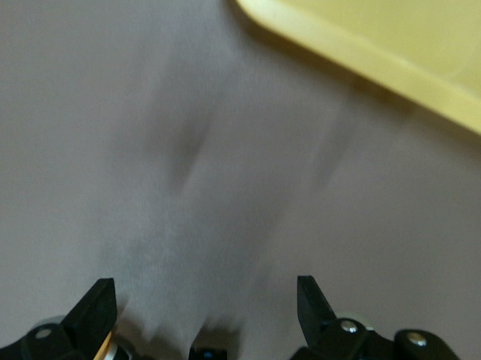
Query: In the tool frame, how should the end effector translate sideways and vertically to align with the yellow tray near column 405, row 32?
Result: right: 11.6 cm, up: 13.8 cm
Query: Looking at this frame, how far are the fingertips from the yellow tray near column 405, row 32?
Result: 18.3 cm
